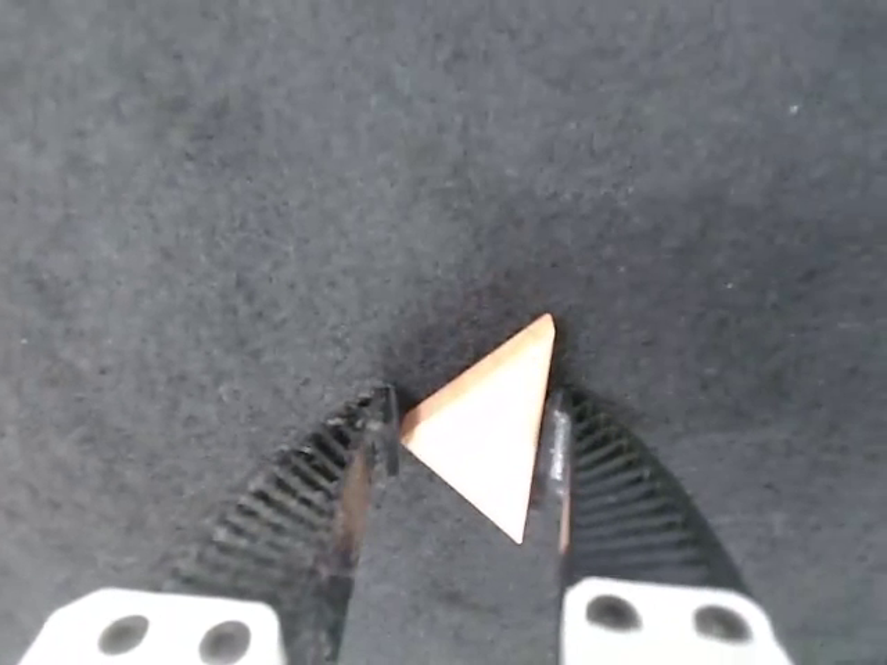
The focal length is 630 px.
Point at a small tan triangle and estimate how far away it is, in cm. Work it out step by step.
Location: (485, 432)
Opposite edges: (413, 409), (539, 429)
Span in pixels = √((539 - 413)² + (429 - 409)²) = 128 px
True span ≈ 2.3 cm
Depth = focal length × true span / span in pixels = 630 × 2.3 / 128 = 11.3 cm
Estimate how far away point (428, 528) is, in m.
0.131
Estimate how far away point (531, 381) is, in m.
0.107
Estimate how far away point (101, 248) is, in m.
0.105
